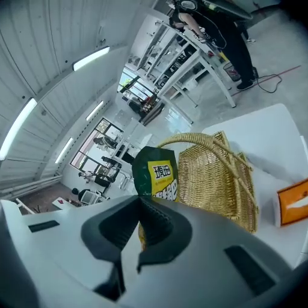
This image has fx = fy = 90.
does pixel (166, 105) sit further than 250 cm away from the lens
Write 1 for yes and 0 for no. 1
